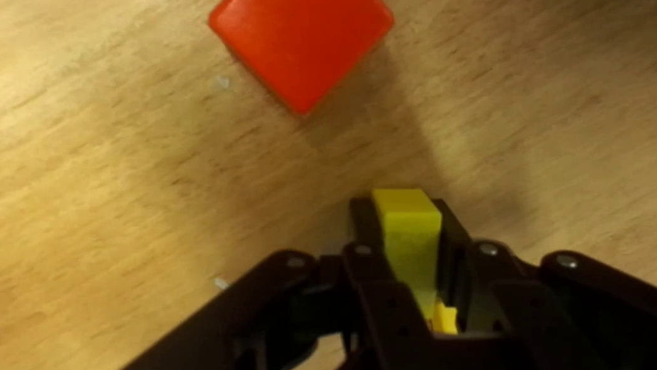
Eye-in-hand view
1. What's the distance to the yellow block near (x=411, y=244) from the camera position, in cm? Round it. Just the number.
15
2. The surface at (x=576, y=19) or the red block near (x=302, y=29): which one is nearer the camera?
red block near (x=302, y=29)
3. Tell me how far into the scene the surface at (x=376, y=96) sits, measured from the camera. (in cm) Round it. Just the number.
16
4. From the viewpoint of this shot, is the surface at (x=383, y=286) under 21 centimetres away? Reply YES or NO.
YES.
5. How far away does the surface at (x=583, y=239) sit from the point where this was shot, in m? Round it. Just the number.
0.18
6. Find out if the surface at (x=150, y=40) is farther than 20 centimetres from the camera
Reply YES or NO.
NO.
